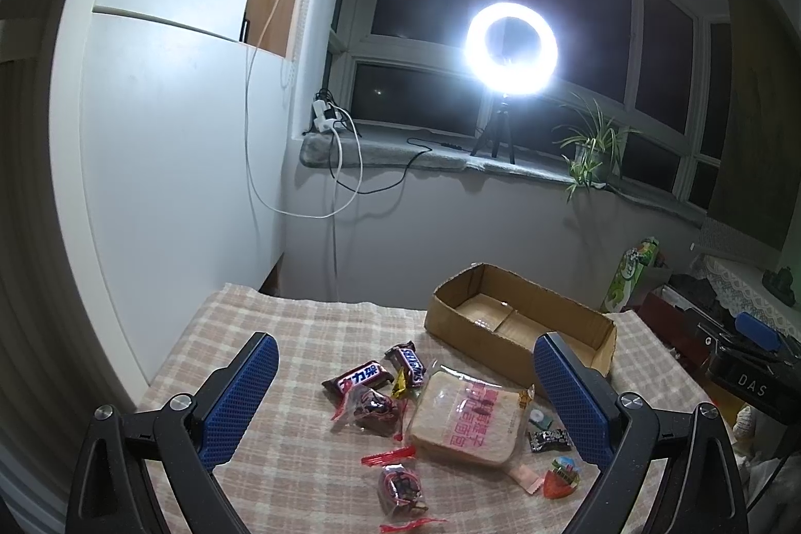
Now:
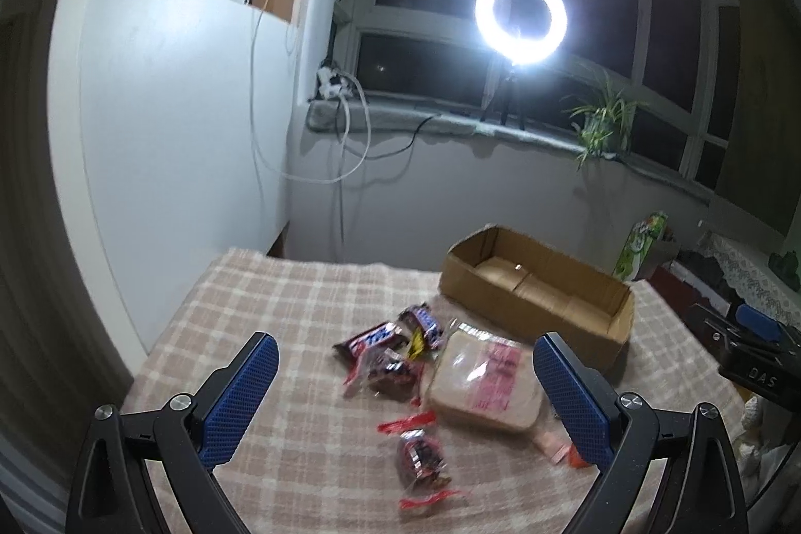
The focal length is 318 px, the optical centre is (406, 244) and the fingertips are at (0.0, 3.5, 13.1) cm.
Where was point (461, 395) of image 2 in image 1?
[440, 432]
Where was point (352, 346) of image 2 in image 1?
[340, 384]
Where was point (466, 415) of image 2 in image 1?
[445, 450]
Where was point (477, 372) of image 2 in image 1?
[456, 410]
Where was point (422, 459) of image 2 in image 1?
[400, 490]
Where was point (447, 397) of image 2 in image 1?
[427, 434]
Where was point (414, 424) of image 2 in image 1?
[395, 457]
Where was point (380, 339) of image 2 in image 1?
[366, 377]
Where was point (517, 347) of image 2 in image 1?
[496, 386]
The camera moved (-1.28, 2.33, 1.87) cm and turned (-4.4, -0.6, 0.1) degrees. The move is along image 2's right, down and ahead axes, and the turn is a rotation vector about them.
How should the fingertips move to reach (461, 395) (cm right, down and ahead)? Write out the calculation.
Same point in image 1: (440, 432)
Lens distortion: noticeable, but triangulation still works here
Corrected for the turn = (440, 432) rotated by (4.4, 0.6, -0.1) degrees = (442, 401)
Parallax in x = 442 - 461 = -19 px
Pixels from centre = 442 - 406 = 36 px
Depth = (focal length × move right - pixels from centre × move ahead) / parallax = (318 × (-1.28) - 36 × 1.87) / (-19) = (-407.04 - 67.32) / (-19) = -474.36 / (-19) = 25.0 cm
Right of the camera ≈ 4.8 cm
Down from the camera ≈ 13.2 cm
Offset = (right, down, depth) - fingertips = (4.8, 13.2, 25.0) - (0.0, 3.5, 13.1) = (4.8, 9.7, 11.9) cm
Between the fingers? no
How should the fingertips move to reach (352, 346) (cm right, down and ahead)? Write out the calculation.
Same point in image 1: (340, 384)
Lens distortion: too large to triangulate
Depth ≈ 30.2 cm
Right of the camera ≈ -5.3 cm
Down from the camera ≈ 10.2 cm
Offset = (right, down, depth) - fingertips = (-5.3, 10.2, 30.2) - (0.0, 3.5, 13.1) = (-5.3, 6.7, 17.1) cm
Between the fingers? no
